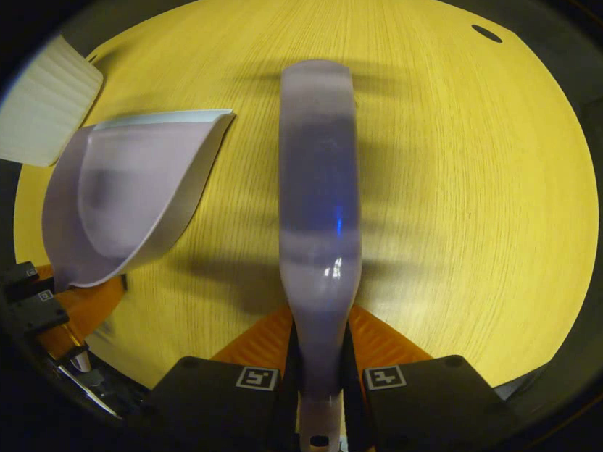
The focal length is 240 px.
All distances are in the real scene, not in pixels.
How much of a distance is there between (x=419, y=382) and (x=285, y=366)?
2.04 inches

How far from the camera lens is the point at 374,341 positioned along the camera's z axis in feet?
0.305

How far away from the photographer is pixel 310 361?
9.8cm

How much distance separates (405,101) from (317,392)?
228 mm

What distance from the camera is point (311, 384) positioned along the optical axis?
0.096m

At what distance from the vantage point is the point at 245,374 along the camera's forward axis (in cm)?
6.6

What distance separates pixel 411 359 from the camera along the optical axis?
0.075 metres

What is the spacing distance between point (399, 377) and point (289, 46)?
274 mm

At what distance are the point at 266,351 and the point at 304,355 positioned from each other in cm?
2.2

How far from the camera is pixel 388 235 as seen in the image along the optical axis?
0.467 feet

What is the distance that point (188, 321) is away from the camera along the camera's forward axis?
0.543ft

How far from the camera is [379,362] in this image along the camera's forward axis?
0.252 ft

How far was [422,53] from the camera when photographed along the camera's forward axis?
0.135m

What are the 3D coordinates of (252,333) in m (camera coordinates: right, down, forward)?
(-0.025, 0.061, 0.103)

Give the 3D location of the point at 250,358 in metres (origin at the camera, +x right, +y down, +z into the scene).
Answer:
(-0.023, 0.064, 0.083)

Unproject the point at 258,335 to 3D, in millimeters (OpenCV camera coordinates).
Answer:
(-22, 61, 101)
